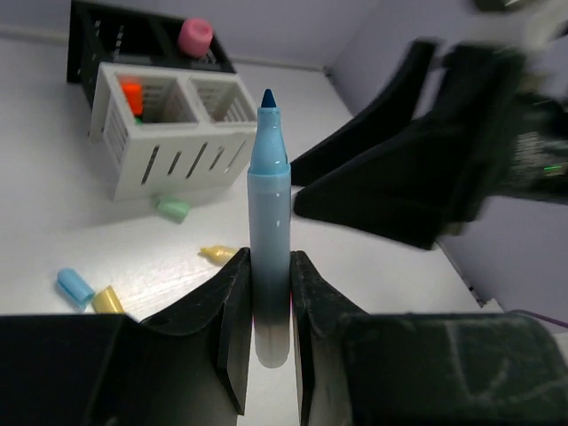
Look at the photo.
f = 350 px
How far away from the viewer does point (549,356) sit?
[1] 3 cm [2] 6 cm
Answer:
1
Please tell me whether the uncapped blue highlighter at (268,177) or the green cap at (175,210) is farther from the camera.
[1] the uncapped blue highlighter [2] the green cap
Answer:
2
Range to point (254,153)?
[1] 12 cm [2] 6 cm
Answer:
1
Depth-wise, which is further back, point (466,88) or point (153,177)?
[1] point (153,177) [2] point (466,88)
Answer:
1
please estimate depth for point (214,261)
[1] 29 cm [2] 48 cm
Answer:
2
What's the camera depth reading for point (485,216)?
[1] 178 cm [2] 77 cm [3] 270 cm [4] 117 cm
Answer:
2
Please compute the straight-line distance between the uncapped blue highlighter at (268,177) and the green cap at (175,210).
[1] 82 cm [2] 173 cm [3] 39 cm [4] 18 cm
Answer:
3
